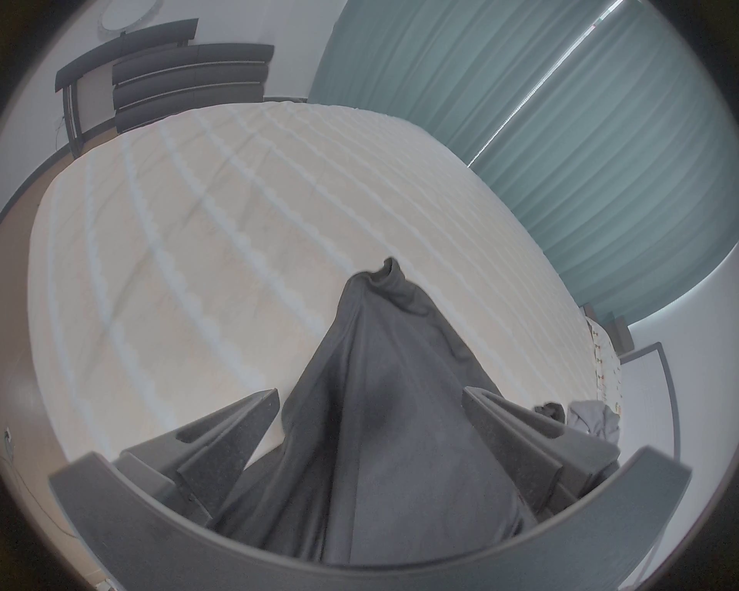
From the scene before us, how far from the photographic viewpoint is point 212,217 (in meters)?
0.181

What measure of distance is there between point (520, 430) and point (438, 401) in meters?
0.164

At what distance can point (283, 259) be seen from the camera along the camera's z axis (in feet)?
0.655

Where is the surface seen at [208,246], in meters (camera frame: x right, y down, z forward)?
(-0.164, -0.050, 0.168)

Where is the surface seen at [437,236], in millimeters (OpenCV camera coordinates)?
(128, -110, 352)

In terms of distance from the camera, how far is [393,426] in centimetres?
16.5

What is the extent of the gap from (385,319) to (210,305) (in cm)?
17.1

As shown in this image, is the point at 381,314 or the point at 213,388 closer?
the point at 213,388

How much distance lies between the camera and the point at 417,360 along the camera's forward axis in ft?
0.673

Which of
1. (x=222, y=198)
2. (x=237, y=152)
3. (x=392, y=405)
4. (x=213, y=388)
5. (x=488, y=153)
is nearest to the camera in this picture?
(x=213, y=388)

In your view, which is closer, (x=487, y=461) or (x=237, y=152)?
(x=487, y=461)

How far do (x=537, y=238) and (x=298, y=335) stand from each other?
153.0 centimetres

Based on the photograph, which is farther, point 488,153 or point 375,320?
point 488,153

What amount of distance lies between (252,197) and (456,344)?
32.0 cm

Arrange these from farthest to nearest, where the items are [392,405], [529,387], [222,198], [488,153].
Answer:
[488,153] → [529,387] → [222,198] → [392,405]

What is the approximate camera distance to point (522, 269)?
0.520m

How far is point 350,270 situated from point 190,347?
178 mm

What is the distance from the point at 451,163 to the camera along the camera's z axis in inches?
28.56

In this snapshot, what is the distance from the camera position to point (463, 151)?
1.052 meters

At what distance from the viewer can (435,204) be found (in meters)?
0.417

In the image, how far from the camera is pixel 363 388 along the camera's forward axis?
169 millimetres

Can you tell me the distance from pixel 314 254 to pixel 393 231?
0.136 metres

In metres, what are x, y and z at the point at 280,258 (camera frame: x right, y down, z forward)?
(-0.093, -0.039, 0.198)
